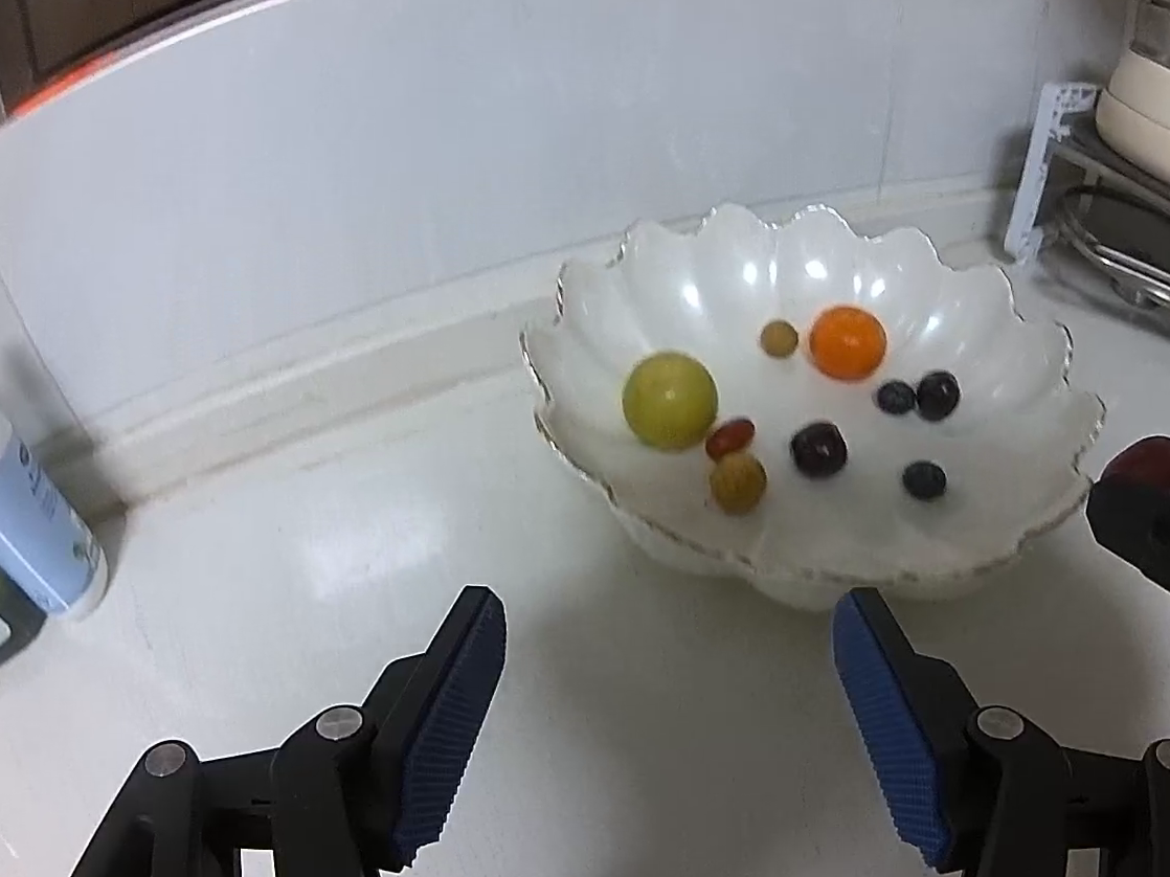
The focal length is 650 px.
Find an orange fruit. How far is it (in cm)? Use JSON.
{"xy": [847, 338], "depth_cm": 34.8}
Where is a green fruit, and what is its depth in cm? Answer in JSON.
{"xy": [667, 389], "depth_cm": 30.2}
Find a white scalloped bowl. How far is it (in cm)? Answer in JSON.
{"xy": [702, 290], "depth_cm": 38.6}
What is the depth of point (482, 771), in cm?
21.5
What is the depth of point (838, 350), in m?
0.350
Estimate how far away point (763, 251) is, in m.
0.393
